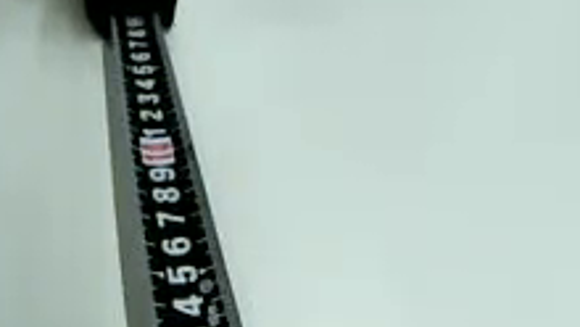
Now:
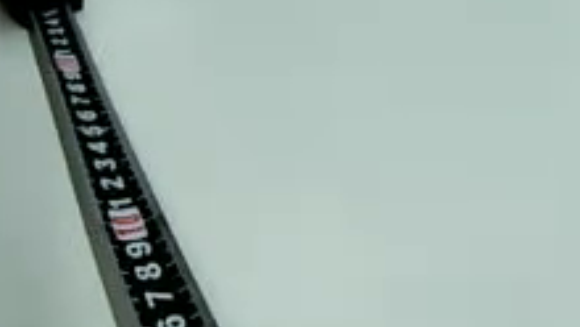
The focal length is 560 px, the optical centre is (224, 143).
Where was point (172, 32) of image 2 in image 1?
[263, 72]
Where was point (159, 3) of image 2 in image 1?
[253, 37]
